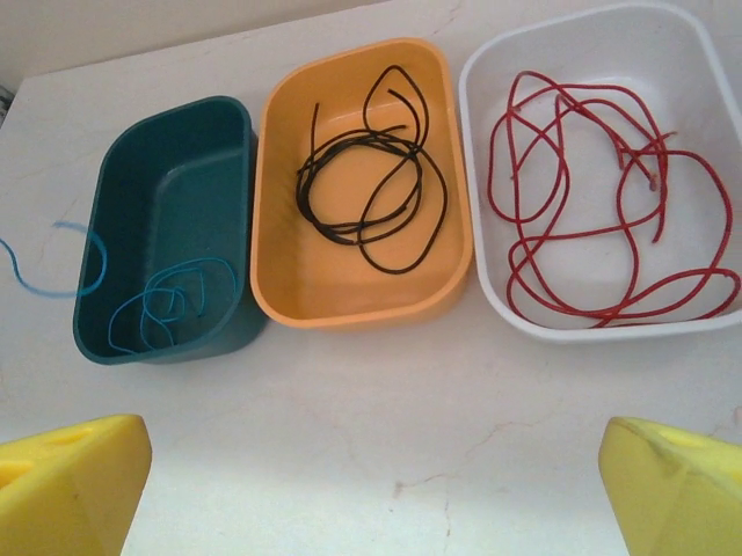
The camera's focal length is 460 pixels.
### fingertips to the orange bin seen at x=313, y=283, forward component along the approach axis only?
27.7 cm

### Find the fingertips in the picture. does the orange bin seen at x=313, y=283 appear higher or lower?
higher

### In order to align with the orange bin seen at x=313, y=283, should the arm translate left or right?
left

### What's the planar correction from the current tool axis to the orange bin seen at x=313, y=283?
left by 5.1 cm, down by 10.7 cm

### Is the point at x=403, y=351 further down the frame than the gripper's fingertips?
no

